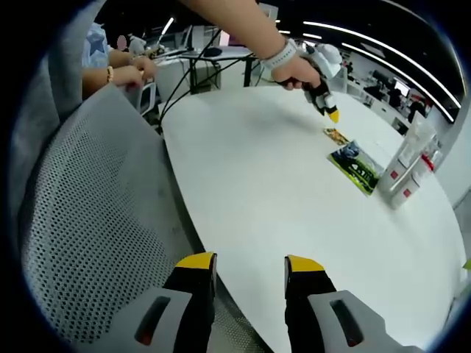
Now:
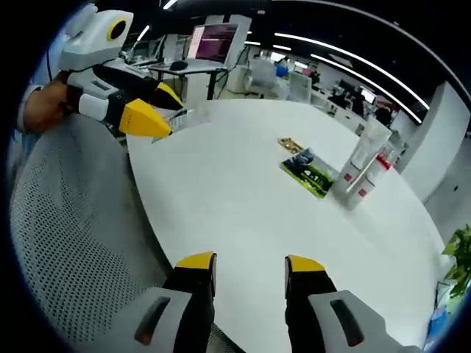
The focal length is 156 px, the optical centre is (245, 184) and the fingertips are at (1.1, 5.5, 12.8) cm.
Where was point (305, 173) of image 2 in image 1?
[352, 167]
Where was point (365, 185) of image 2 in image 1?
[410, 185]
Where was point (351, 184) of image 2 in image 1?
[396, 182]
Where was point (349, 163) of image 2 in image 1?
[396, 160]
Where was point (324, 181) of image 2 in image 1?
[371, 177]
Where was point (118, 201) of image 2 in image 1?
[153, 189]
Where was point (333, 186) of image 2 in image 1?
[378, 183]
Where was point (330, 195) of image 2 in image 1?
[376, 192]
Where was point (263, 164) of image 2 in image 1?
[309, 155]
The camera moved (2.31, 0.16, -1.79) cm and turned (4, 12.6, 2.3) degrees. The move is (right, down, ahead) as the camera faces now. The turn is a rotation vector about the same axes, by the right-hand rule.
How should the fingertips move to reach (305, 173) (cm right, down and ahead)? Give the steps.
Same point in image 1: (352, 167)
Lens distortion: too large to triangulate
Depth by eye ≈ 32.4 cm
Right of the camera ≈ 13.1 cm
Down from the camera ≈ -2.3 cm
Offset = (right, down, depth) − fingertips = (13.1, -2.3, 32.4) − (1.1, 5.5, 12.8) = (12.0, -7.8, 19.6) cm
Would the fingertips close on that exact spot? no
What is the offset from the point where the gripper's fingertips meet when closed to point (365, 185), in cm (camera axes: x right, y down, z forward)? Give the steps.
Same point in image 1: (410, 185)
Lens distortion: too large to triangulate
Depth by eye ≈ 24.1 cm
Right of the camera ≈ 23.6 cm
Down from the camera ≈ 0.3 cm
Offset = (right, down, depth) − fingertips = (23.6, 0.3, 24.1) − (1.1, 5.5, 12.8) = (22.5, -5.2, 11.3) cm
Would the fingertips close on that exact spot? no
